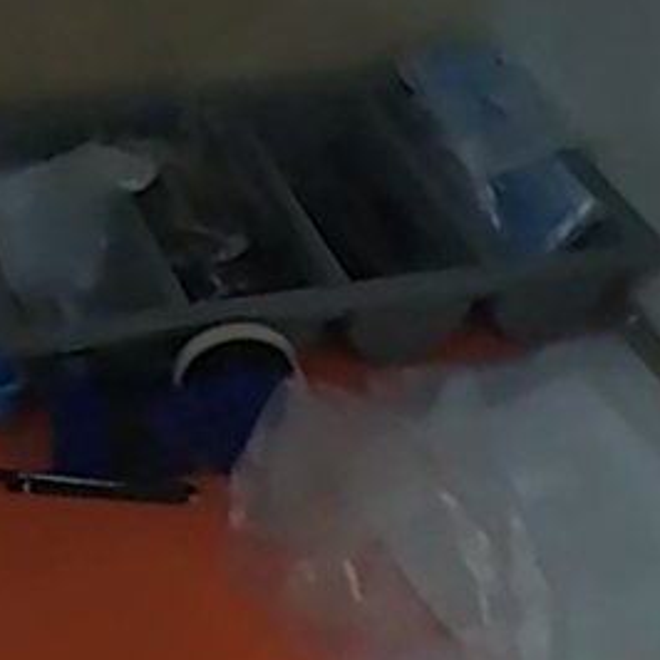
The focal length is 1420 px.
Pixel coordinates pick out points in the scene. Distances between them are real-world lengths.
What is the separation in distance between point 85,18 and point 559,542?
22.16 inches

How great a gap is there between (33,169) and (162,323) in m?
0.241

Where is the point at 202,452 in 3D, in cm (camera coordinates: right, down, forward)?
(-8.5, 8.1, 93.5)

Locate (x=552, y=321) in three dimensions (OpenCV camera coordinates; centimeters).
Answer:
(16.8, -0.6, 111.4)

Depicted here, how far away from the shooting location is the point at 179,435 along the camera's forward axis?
3.067 feet

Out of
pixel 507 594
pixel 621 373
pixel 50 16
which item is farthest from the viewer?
pixel 50 16

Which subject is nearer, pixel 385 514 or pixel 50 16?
pixel 385 514

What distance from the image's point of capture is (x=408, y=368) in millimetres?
1062

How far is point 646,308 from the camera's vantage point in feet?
3.658

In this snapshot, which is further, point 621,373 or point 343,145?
point 343,145

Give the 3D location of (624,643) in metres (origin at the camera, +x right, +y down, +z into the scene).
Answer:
(0.195, 0.210, 0.977)

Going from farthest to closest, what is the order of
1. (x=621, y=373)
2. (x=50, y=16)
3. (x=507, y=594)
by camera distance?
(x=50, y=16) → (x=621, y=373) → (x=507, y=594)

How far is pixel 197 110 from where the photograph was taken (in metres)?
1.131

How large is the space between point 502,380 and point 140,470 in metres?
0.280

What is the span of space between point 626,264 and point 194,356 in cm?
36.3

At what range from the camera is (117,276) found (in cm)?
108.4

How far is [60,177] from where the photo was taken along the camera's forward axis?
1106 millimetres

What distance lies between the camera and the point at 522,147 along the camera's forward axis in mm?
1210

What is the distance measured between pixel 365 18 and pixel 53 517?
1.915 feet

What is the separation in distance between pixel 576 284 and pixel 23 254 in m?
0.426

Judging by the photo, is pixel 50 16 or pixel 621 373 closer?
pixel 621 373

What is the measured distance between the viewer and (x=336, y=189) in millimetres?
1199

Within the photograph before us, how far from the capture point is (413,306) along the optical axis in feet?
3.483
